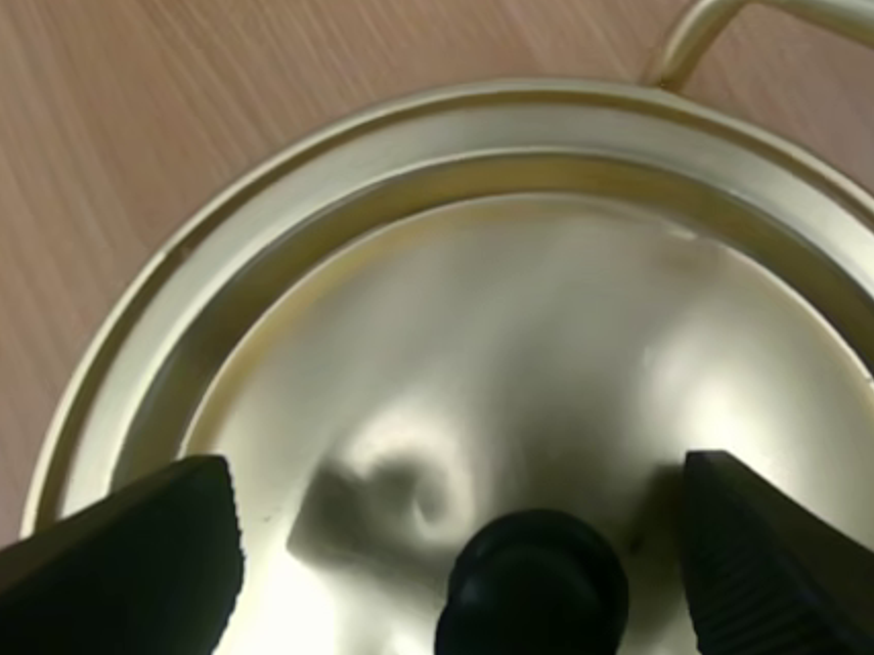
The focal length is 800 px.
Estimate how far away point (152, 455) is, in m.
0.14
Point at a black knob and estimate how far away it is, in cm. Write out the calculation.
Pixel: (531, 621)
Endpoints: (445, 605), (616, 649)
Span in the image = sqrt((616 - 445)^2 + (649 - 605)^2) = 177 px
True span ≈ 2.5 cm
Distance from the camera = focal length * true span / span in the image = 800 * 2.5 / 177 = 11.3 cm
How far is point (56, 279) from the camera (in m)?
0.22
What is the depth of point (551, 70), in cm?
21.7
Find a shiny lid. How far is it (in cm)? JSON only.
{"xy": [551, 303], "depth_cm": 14.1}
